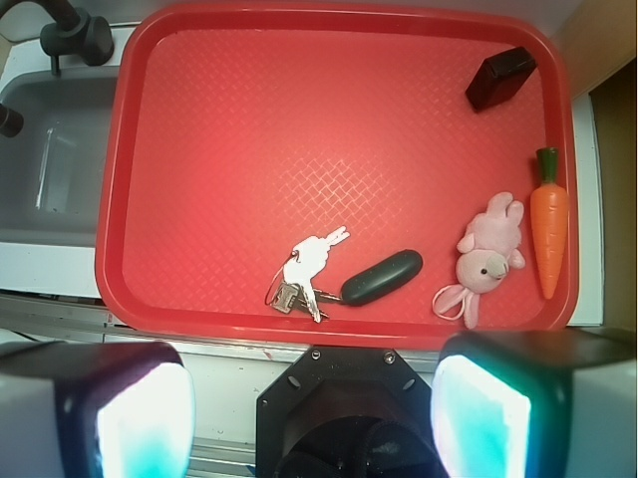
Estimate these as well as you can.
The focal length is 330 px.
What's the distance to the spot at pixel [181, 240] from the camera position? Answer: 290 mm.
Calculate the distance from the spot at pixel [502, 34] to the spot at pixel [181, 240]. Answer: 361 mm.
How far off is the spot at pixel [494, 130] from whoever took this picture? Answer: 293 mm.
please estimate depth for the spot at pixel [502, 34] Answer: 296 mm.
